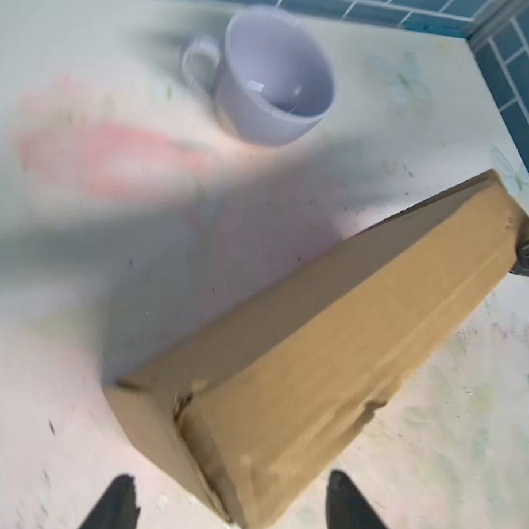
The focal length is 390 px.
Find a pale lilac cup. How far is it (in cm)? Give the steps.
Position in the image: (273, 77)
Edges: (216, 116), (314, 38)
Apparent size = √((314 − 216)² + (116 − 38)²) = 125 px
Physical size ≈ 12.5 cm
Distance from the camera = focal length × physical size ÷ apparent size = 390 × 12.5 ÷ 125 = 39.0 cm
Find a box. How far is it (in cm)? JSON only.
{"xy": [317, 343], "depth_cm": 17.4}
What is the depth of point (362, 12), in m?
0.593
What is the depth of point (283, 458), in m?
0.148
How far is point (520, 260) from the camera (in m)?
0.254
